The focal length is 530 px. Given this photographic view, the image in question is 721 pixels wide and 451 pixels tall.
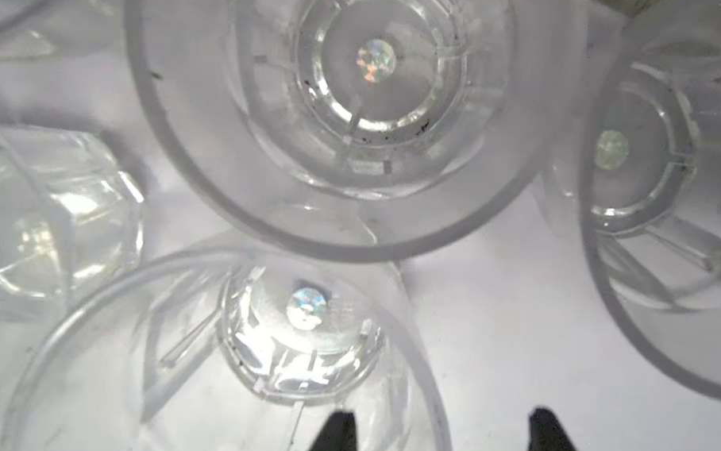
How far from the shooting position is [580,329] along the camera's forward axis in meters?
0.194

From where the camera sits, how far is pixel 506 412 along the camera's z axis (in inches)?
7.92

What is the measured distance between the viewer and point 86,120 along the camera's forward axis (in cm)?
19.2

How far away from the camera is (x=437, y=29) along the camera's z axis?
17.3 cm

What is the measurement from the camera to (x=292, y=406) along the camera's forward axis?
0.190 metres

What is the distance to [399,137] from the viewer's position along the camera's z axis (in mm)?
182

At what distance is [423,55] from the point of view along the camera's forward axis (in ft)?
0.578

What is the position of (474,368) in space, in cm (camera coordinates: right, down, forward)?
(4.3, 4.7, 19.9)

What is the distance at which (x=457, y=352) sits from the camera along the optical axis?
0.651 feet

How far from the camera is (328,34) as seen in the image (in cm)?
17.7

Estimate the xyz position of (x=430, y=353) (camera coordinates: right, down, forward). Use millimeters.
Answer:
(27, 42, 198)

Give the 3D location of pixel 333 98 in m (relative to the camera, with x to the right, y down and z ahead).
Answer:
(-0.008, -0.041, 0.181)
